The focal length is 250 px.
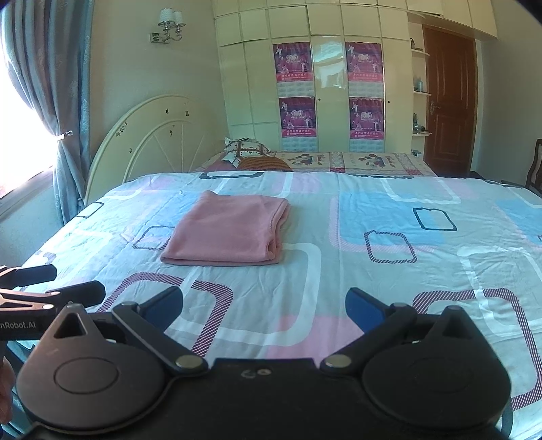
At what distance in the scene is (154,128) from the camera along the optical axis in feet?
4.71

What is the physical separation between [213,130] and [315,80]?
1192 mm

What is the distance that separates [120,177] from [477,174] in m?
4.13

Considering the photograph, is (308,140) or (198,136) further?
(308,140)

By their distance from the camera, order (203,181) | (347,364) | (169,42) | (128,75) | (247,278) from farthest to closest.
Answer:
(169,42) → (128,75) → (203,181) → (247,278) → (347,364)

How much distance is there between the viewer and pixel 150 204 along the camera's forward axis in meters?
0.79

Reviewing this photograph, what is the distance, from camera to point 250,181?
86.7 cm

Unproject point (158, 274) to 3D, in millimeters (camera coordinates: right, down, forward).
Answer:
(-226, 91, 485)

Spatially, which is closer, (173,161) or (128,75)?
(128,75)

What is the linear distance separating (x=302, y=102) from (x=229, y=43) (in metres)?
1.06

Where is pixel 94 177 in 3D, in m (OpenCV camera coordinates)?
(-0.853, -0.266, 1.017)

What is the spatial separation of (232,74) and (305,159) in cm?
136.2

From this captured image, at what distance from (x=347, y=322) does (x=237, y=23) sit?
2.92m

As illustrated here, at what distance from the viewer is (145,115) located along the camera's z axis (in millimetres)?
1339

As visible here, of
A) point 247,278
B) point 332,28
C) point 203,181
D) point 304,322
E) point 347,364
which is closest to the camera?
point 347,364

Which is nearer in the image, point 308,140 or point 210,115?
point 210,115

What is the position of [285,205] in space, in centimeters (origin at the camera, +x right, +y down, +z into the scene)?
(4.9, -6.5, 65.3)

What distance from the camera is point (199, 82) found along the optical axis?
199.9 cm

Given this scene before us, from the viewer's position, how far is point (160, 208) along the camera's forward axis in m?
0.76

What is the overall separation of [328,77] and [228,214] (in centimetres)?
237.8

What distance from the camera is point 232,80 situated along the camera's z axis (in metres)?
2.42

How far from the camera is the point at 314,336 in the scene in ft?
1.11

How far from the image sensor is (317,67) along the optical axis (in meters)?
2.20
